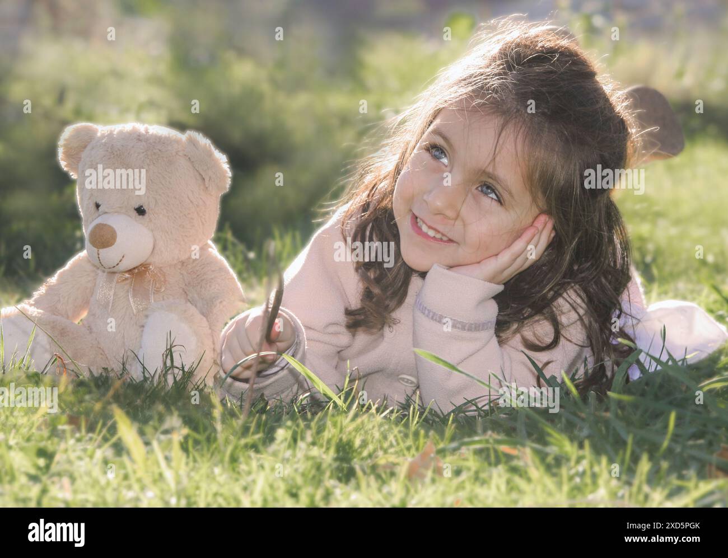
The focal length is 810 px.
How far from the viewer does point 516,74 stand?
2.46m

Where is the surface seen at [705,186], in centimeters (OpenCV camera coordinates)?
(273, -74, 647)

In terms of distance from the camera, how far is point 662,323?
3068 mm

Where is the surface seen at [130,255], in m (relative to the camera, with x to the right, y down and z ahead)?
(-0.68, -0.07, 2.34)

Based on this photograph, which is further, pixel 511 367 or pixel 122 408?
pixel 511 367

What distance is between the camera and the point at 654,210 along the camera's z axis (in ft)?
17.9

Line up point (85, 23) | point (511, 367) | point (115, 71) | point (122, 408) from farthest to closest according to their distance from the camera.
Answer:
1. point (85, 23)
2. point (115, 71)
3. point (511, 367)
4. point (122, 408)

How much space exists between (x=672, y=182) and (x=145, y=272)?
17.0 ft

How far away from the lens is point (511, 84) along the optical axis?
2.42 meters

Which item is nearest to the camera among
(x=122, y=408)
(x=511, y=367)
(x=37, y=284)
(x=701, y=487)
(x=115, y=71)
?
(x=701, y=487)

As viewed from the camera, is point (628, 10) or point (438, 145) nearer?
point (438, 145)

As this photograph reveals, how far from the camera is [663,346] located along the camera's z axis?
8.01 ft

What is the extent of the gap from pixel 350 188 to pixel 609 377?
4.13 ft

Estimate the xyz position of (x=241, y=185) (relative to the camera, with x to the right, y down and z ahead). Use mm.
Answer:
(-750, -570, 4949)

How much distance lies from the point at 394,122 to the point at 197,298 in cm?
108

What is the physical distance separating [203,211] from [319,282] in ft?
1.49

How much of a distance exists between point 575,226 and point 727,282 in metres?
2.05

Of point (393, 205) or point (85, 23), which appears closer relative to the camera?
point (393, 205)

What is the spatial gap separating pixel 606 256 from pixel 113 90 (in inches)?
164

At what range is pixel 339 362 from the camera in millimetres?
2803

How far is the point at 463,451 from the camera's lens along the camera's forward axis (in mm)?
1951

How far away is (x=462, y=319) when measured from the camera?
2447 millimetres

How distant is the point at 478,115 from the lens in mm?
2365
